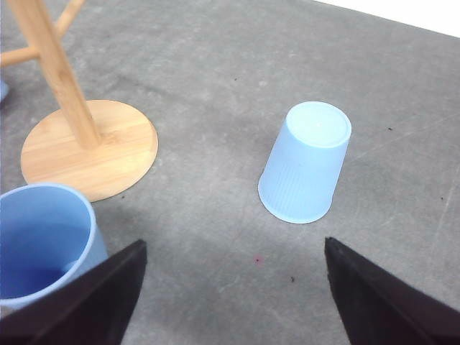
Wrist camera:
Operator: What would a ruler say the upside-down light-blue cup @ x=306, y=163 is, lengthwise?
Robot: Around 12.6 cm, longest side.
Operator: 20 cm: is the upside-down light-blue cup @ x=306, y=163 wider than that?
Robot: no
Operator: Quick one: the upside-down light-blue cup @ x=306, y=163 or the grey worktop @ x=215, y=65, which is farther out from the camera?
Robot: The grey worktop is deeper.
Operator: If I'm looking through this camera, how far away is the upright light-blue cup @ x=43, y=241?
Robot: Roughly 26.4 cm from the viewpoint.
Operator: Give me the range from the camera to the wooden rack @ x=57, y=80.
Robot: 28.7 cm from the camera.
